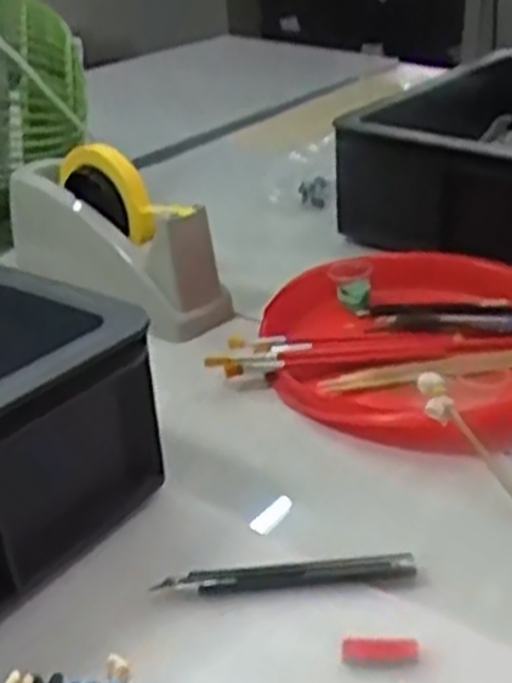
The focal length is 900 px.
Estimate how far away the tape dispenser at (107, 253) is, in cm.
77.4
